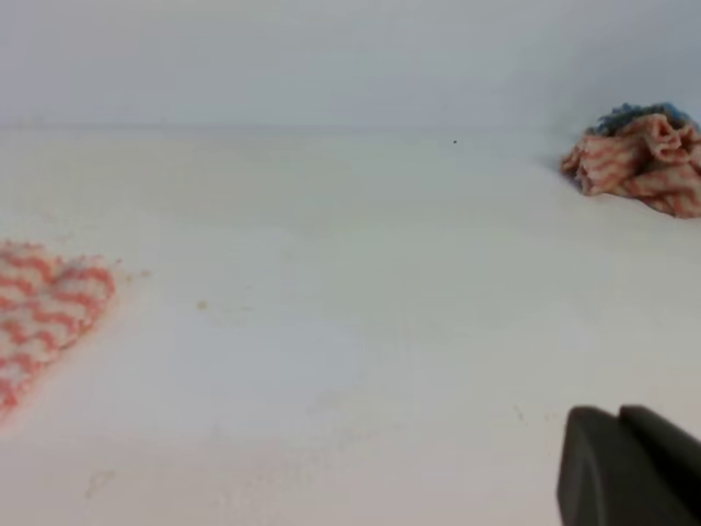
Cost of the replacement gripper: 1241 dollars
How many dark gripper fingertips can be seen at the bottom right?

Two fingertips

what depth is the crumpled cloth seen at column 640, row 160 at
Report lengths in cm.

around 56.0 centimetres

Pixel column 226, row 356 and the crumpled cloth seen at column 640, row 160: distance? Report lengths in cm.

around 39.5 centimetres

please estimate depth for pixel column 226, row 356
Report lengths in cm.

around 36.5 centimetres

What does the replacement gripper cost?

The replacement gripper costs 1241 dollars.

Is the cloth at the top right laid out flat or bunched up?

It is bunched up in a heap.

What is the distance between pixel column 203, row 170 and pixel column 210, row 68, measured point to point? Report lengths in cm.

around 9.5 centimetres

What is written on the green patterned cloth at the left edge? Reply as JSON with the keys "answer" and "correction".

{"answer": null, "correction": "The cloth at the left edge is red and white, not green, and no writing can be seen on it."}

